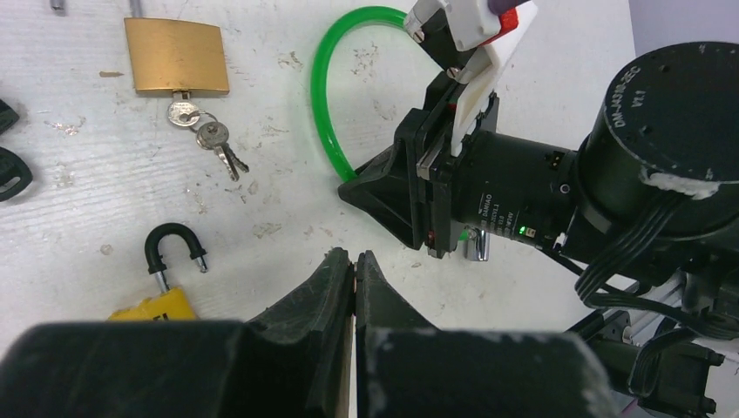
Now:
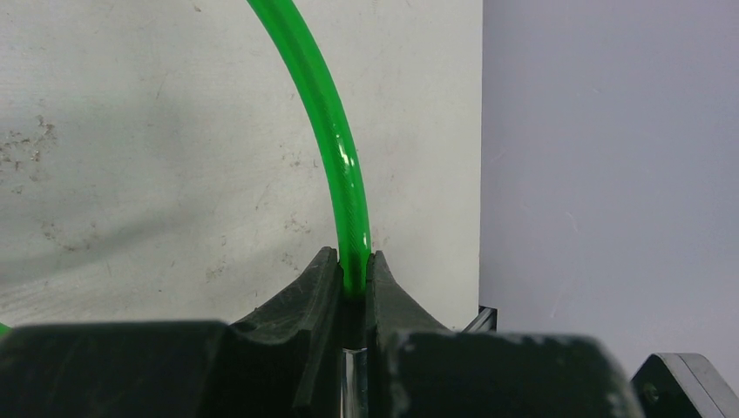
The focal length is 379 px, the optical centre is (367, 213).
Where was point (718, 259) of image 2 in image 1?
out of view
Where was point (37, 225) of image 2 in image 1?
[371, 102]
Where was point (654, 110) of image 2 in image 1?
out of view
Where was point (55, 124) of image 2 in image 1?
[377, 46]
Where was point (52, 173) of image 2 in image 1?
[377, 73]
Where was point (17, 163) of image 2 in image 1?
[364, 65]
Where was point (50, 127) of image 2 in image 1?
[376, 48]
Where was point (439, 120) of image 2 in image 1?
[597, 64]
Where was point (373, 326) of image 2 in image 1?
on the gripper
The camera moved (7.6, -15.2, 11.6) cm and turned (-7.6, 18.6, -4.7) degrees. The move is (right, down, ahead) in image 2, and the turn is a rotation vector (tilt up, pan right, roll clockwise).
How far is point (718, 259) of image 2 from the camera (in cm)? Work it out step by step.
Match in image 1: out of view, so can't triangulate
Depth ≈ 45.7 cm
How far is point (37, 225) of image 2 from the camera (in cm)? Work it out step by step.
Match in image 1: (371, 102)
Lens distortion: small
With the camera's turn undone = (371, 102) rotated by (7.6, -18.6, 4.7) degrees = (253, 33)
Parallax in x = 253 − 37 = 216 px
Pixels from centre = 253 − 367 = -114 px
Depth = (focal length × move right − pixels from centre × move ahead) / parallax = (379 × 7.6 − (-114) × 11.6) / 216 = (2880.4 − (-1322.4)) / 216 = 4202.8 / 216 = 19.5 cm
